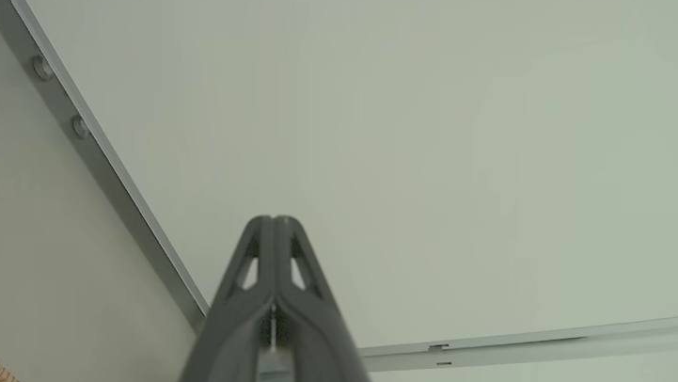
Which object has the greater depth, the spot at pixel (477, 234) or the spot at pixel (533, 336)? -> The spot at pixel (533, 336).
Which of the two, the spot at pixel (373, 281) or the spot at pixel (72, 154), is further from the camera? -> The spot at pixel (373, 281).
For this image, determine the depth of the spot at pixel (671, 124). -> About 607 millimetres.
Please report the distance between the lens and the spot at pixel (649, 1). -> About 525 millimetres.
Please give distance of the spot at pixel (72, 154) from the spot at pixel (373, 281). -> About 544 millimetres.
